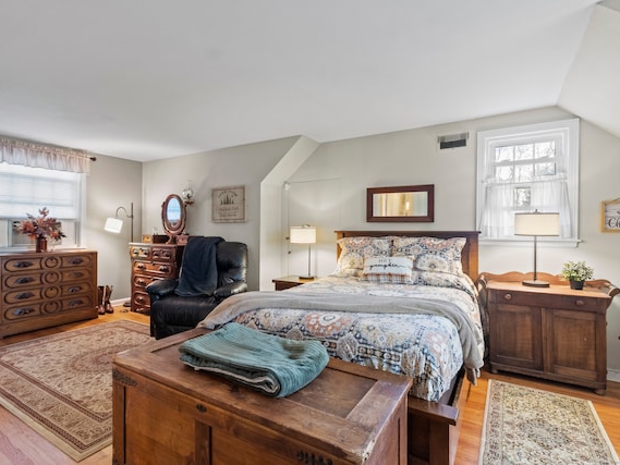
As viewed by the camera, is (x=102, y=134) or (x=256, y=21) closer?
(x=256, y=21)

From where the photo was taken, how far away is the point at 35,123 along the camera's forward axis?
351cm

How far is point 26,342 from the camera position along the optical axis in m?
3.43

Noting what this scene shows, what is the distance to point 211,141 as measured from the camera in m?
4.27

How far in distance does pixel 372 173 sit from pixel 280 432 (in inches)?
128

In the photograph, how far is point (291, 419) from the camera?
1.14 meters

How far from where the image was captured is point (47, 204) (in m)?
4.40

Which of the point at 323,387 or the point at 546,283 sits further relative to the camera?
the point at 546,283

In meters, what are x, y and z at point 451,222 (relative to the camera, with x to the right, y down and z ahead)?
(1.47, -0.10, 3.54)

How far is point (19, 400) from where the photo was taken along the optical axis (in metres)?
2.29

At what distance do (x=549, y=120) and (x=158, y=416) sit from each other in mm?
3792

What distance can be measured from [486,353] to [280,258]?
259cm

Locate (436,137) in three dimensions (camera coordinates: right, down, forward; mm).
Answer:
(1341, -1008, 3618)

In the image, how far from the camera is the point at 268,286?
4321 mm

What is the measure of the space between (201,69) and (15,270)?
128 inches

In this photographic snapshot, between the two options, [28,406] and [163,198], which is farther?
[163,198]

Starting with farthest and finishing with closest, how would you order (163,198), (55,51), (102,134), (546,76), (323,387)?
1. (163,198)
2. (102,134)
3. (546,76)
4. (55,51)
5. (323,387)

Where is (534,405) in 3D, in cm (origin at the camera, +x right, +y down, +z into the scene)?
(157, 121, 240)

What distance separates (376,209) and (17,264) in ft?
13.5

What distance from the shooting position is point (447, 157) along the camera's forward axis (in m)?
3.57

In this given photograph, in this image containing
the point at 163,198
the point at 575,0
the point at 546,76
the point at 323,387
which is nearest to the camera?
the point at 323,387

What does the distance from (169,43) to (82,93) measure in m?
1.27

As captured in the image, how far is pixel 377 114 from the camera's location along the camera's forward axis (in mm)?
3321
